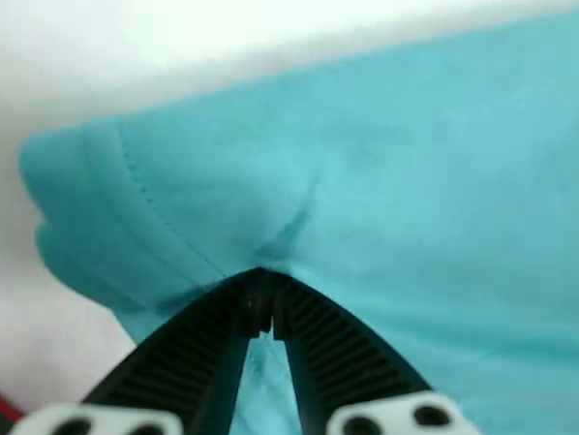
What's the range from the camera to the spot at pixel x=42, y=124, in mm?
about 109 mm
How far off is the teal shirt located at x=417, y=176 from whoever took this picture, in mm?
about 119 mm
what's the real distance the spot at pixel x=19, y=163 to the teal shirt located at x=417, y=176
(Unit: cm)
about 10.4 cm
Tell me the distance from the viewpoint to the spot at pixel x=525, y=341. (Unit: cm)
about 15.9 cm
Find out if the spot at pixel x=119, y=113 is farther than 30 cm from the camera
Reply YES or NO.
NO
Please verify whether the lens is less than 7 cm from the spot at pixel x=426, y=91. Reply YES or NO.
NO
